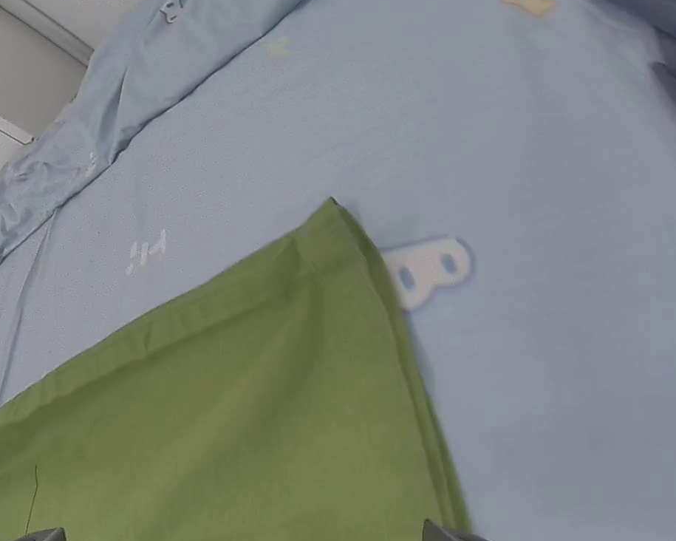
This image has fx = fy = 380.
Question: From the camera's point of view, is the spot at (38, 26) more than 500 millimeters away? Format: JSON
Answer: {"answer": true}

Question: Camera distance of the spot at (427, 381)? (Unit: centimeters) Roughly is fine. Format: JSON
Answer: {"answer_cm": 15}

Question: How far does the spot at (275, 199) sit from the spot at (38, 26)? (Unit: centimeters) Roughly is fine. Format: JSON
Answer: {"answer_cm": 162}

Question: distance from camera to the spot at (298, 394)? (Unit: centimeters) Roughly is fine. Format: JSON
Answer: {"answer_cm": 17}

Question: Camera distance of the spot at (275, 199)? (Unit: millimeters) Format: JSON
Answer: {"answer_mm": 250}

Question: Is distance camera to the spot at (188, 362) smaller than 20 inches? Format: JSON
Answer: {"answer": true}

